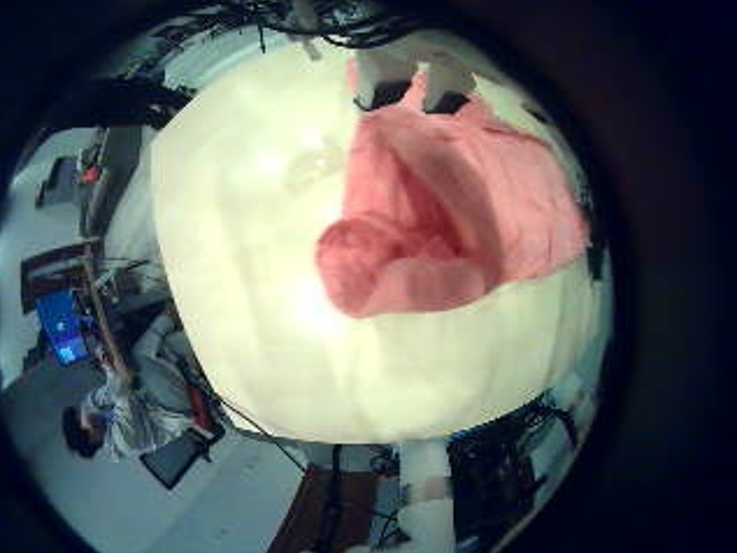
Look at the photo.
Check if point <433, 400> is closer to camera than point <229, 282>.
no
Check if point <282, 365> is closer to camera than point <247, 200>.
no
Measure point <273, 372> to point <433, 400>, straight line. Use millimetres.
approx. 252 mm
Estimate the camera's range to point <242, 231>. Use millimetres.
approx. 185 mm
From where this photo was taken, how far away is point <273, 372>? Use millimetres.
approx. 212 mm
